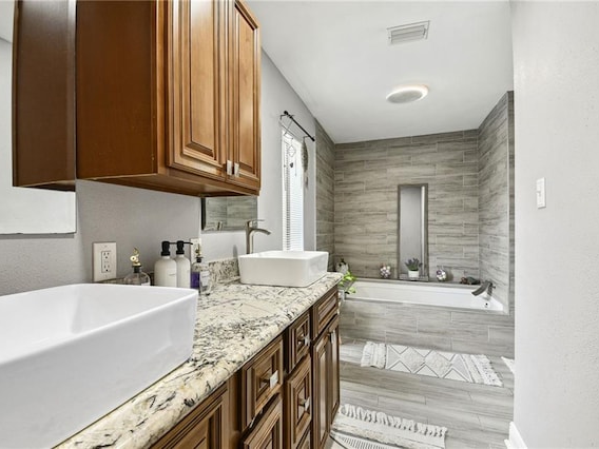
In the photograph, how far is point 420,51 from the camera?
231cm

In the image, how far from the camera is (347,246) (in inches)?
189

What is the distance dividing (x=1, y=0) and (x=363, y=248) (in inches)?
172

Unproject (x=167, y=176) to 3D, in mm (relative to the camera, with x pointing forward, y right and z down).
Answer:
(910, -381, -138)

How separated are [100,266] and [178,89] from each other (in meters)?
0.61

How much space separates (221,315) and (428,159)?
13.7 ft

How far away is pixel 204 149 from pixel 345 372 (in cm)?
230

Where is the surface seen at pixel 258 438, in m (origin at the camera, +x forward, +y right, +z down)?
(0.89, -0.11, 0.59)

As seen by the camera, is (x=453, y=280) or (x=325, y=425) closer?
(x=325, y=425)

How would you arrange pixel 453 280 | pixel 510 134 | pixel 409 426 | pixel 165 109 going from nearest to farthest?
1. pixel 165 109
2. pixel 409 426
3. pixel 510 134
4. pixel 453 280

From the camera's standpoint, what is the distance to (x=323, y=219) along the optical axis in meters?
4.10

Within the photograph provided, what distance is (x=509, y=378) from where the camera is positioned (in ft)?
8.57

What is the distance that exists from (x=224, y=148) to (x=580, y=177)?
3.95ft

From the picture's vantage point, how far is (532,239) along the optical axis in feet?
4.93

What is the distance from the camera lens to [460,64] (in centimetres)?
253

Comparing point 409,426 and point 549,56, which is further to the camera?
point 409,426

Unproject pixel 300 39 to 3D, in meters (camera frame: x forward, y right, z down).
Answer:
(2.13, 0.00, -1.22)

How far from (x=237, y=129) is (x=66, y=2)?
2.10 ft

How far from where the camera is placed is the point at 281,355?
3.47 feet

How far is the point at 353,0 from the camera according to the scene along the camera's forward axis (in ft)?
5.91

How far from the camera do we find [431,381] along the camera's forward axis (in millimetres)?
2575

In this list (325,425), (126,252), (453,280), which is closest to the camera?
(126,252)

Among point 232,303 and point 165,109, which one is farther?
point 232,303
